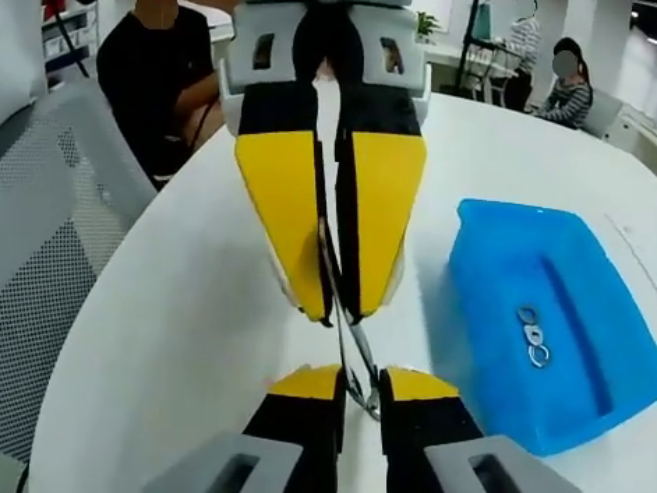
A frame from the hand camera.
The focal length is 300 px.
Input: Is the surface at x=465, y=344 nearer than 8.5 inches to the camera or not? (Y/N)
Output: Y
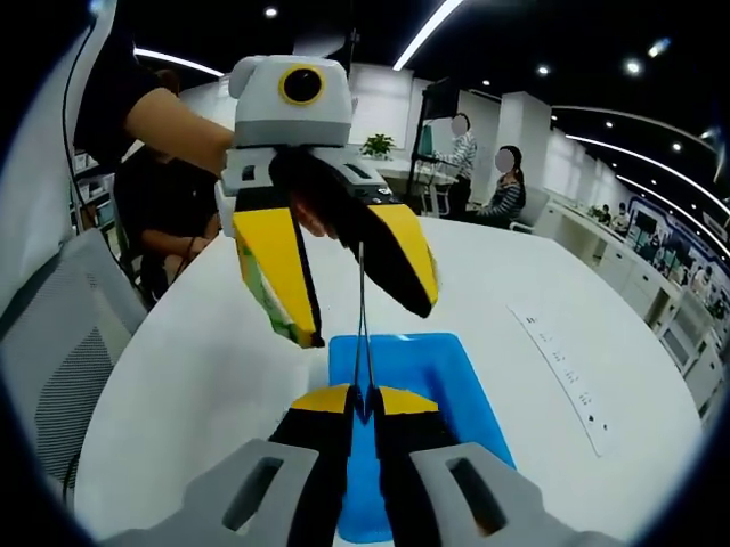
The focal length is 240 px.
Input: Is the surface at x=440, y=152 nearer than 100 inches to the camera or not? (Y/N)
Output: Y
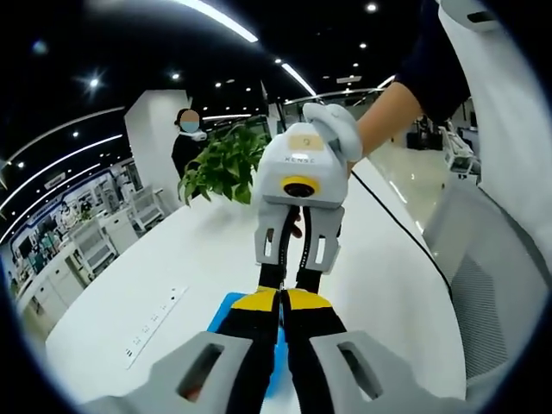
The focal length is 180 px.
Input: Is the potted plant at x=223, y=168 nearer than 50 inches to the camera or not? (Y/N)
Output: Y
